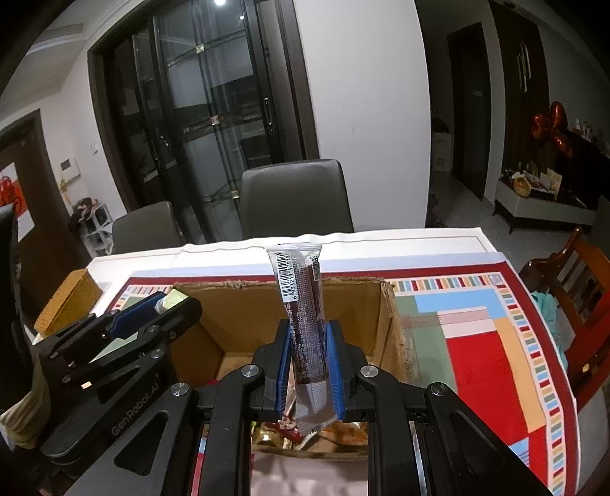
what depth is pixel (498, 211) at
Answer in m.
About 1.759 m from the camera.

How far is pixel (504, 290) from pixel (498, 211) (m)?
Around 2.182 m, point to point.

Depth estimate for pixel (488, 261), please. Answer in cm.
39.5 cm, roughly.

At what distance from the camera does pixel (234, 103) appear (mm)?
Its depth is about 1060 mm.

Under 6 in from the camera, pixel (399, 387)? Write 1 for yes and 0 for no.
1

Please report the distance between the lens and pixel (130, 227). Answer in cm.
Roughly 70.6 cm from the viewpoint.

